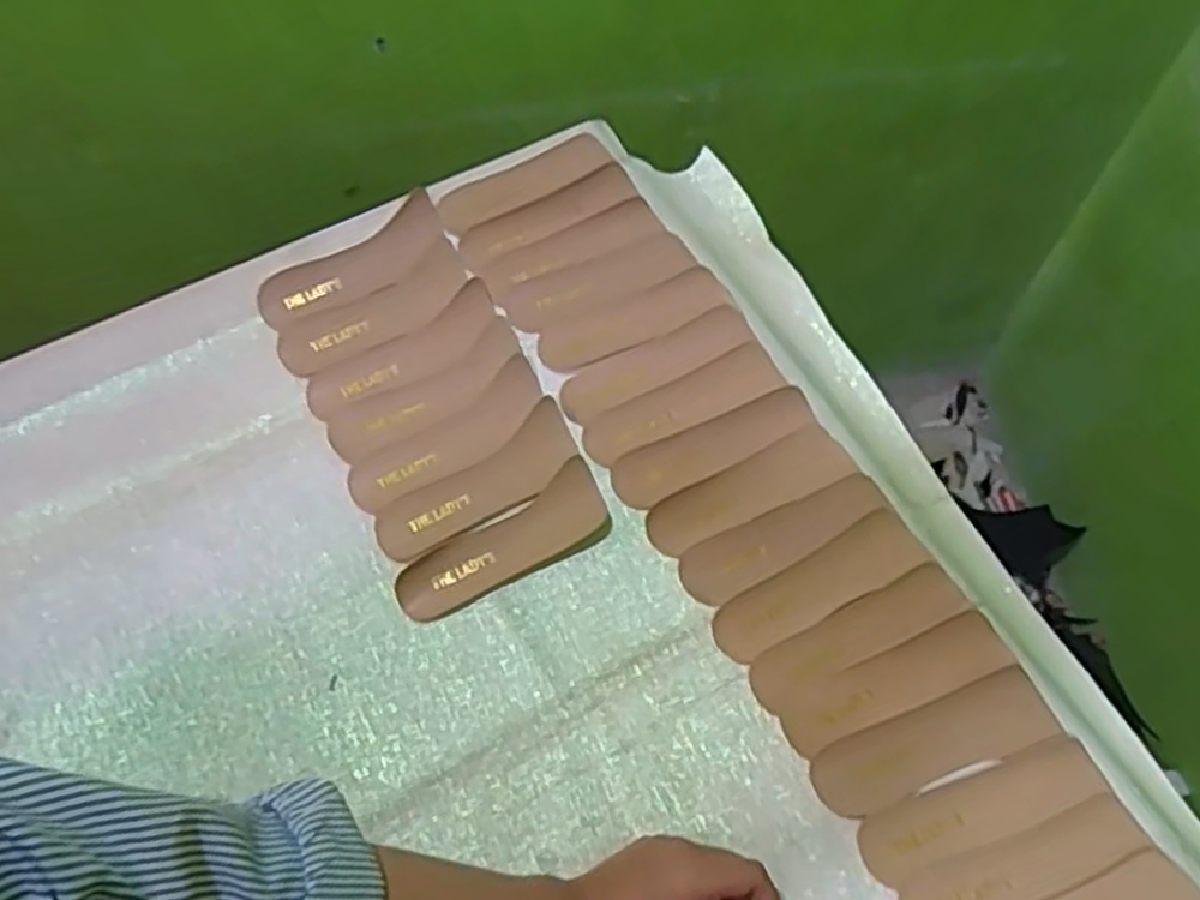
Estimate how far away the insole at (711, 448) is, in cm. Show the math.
Endpoints: (616, 493), (805, 398)
Real size ≈ 14.8 cm
Size in pixels = √((805 - 616)² + (493 - 398)²) = 212 px
Focal length ≈ 940 px
Depth = focal length · real size / size in pixels = 940 · 14.8 / 212 = 65.6 cm
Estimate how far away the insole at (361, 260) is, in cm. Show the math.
Endpoints: (265, 321), (438, 216)
Real size ≈ 15.8 cm
Size in pixels = √((438 - 265)² + (321 - 216)²) = 202 px
Depth = focal length · real size / size in pixels = 940 · 15.8 / 202 = 73.5 cm
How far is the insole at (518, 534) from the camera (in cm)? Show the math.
Endpoints: (407, 615), (599, 490)
Real size ≈ 15.4 cm
Size in pixels = √((599 - 407)² + (615 - 490)²) = 229 px
Depth = focal length · real size / size in pixels = 940 · 15.4 / 229 = 63.2 cm
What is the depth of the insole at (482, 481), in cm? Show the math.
Endpoints: (384, 552), (566, 425)
Real size ≈ 15.4 cm
Size in pixels = √((566 - 384)² + (552 - 425)²) = 222 px
Depth = focal length · real size / size in pixels = 940 · 15.4 / 222 = 65.2 cm
